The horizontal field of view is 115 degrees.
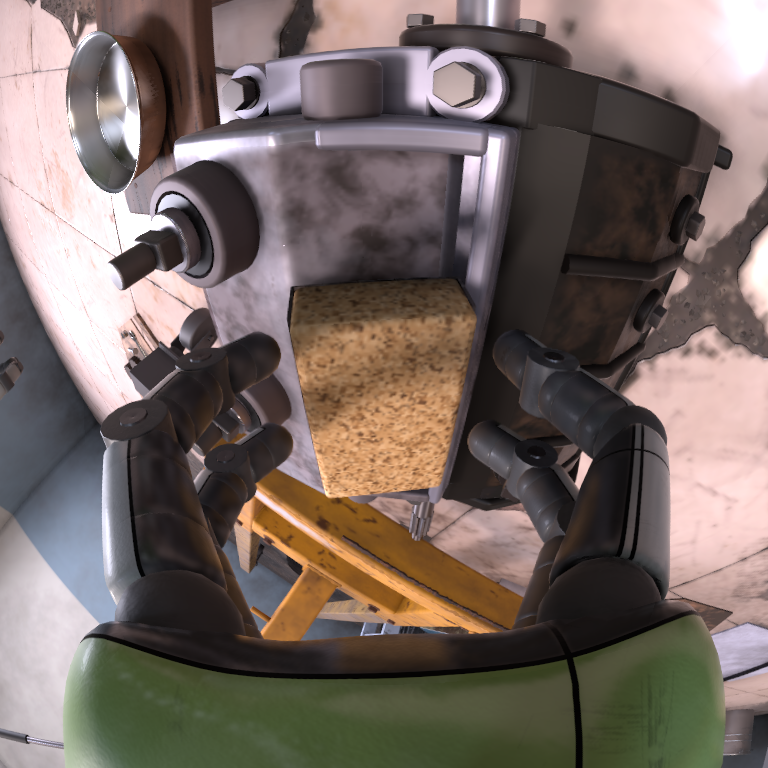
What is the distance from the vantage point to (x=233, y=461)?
0.119 meters

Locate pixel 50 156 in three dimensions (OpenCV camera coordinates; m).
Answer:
(-0.767, -0.523, 0.527)

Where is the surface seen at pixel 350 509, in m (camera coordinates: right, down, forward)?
(-0.044, 0.166, 0.486)

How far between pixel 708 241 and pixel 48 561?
333.1 centimetres

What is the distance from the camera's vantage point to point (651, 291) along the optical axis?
0.159 metres

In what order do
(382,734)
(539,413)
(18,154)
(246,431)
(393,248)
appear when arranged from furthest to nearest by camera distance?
(18,154) → (246,431) → (393,248) → (539,413) → (382,734)

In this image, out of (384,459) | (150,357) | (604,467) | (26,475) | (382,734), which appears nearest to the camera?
(382,734)

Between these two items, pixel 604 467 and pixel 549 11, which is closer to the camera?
pixel 604 467

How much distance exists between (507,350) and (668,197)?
0.338 feet

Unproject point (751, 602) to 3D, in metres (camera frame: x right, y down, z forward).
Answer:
(0.673, 0.400, 0.382)

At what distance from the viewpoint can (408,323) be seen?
12.1cm

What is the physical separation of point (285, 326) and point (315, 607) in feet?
2.088

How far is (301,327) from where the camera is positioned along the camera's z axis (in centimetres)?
11.8

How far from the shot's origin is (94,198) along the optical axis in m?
0.539

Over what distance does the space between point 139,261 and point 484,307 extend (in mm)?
125

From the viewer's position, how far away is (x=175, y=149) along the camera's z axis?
11.6 cm

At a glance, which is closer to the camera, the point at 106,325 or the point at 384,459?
the point at 384,459

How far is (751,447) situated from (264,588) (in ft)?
8.471

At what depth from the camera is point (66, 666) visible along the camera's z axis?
1383 millimetres

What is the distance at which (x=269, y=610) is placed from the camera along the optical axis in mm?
2101

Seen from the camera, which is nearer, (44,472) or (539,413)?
(539,413)

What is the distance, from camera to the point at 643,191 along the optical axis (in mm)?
114

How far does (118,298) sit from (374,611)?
35.05 inches
